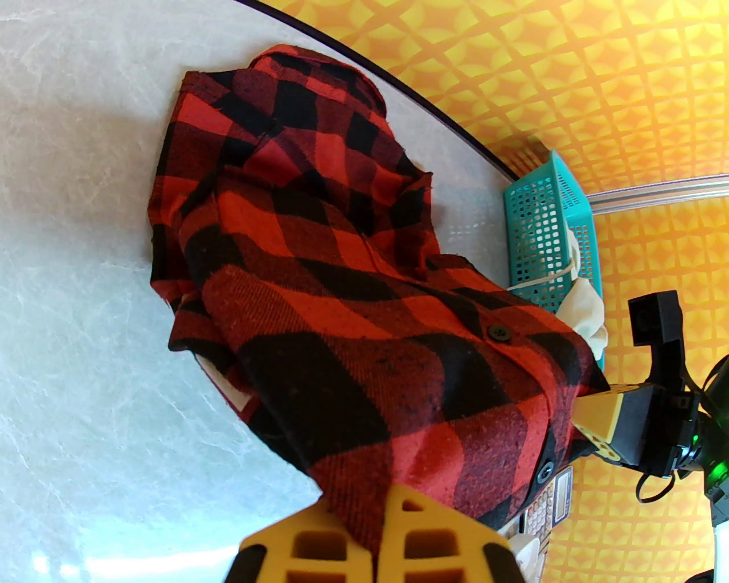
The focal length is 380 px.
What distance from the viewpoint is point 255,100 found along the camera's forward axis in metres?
0.237

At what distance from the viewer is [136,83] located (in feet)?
0.607

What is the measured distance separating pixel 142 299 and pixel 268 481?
14.9cm

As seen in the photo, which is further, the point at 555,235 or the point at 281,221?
the point at 555,235

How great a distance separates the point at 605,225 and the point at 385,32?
2.049 ft

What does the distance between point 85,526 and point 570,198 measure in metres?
0.770

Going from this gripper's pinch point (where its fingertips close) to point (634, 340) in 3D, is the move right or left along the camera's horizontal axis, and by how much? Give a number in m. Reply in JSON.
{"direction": "right", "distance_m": 0.231}

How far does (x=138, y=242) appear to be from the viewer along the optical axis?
192 millimetres

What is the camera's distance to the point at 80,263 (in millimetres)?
165

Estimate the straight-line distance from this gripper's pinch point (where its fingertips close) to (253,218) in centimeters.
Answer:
14.3

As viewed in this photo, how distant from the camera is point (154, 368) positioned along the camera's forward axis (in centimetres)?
19.5

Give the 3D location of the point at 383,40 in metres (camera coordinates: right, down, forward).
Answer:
(0.021, -0.280, 0.332)

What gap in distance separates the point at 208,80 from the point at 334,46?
0.175 meters

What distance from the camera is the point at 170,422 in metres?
0.197

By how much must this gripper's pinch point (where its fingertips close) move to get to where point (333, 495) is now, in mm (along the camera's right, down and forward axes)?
(-1, -5, -19)

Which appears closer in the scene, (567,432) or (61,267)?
(61,267)

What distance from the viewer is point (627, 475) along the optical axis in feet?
1.874

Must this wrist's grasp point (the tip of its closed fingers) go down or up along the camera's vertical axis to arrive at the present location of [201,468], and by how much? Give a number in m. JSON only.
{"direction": "down", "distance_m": 0.059}

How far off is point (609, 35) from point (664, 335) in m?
0.318

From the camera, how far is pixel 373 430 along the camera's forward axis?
91 mm

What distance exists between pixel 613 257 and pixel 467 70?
20.79 inches

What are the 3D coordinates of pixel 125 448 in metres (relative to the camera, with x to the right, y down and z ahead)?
(-0.138, 0.084, 0.174)

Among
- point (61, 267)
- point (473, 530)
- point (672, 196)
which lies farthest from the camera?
point (672, 196)

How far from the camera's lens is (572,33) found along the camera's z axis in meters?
0.271

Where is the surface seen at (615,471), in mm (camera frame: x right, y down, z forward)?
(524, 351, 593)

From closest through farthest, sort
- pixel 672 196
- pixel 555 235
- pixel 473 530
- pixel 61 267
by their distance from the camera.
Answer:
pixel 473 530 < pixel 61 267 < pixel 555 235 < pixel 672 196

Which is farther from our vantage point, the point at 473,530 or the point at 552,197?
the point at 552,197
